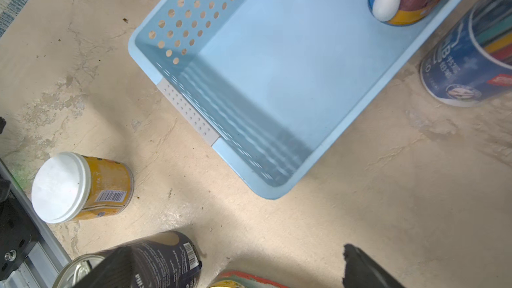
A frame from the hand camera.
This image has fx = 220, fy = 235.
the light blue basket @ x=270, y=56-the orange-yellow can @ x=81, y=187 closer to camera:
The orange-yellow can
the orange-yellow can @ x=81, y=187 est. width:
6.6 cm
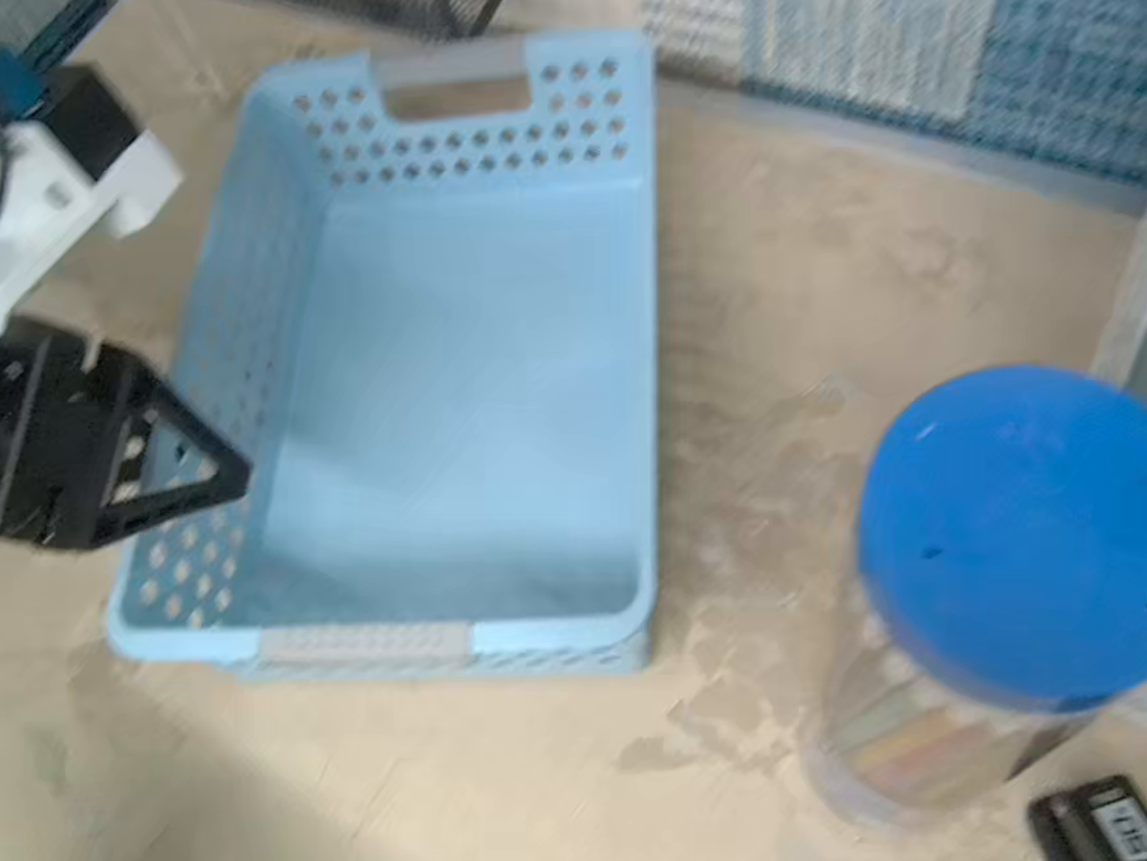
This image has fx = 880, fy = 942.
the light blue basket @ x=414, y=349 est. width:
22.6 cm
